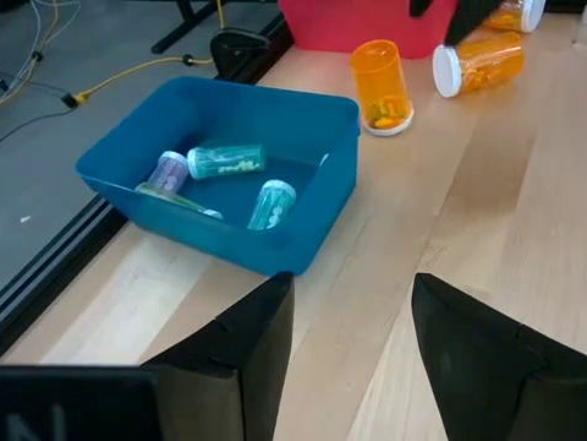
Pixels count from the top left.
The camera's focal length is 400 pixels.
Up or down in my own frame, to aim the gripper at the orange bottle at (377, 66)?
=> up
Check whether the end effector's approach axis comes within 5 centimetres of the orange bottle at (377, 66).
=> Nope.
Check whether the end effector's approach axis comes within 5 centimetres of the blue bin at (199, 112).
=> Nope.
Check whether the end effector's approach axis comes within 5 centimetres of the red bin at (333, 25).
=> Nope.
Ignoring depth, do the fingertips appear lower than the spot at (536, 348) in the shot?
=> Nope.
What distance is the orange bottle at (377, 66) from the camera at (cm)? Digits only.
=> 32
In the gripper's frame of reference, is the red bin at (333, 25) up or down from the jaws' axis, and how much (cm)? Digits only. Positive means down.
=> -11
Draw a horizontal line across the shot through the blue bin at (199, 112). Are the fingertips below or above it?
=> Below.
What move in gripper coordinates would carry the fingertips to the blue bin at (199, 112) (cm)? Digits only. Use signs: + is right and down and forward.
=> [-12, -3, 28]
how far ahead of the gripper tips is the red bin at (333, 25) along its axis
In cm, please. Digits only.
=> 38
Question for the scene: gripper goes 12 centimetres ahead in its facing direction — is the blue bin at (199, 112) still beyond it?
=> Yep.
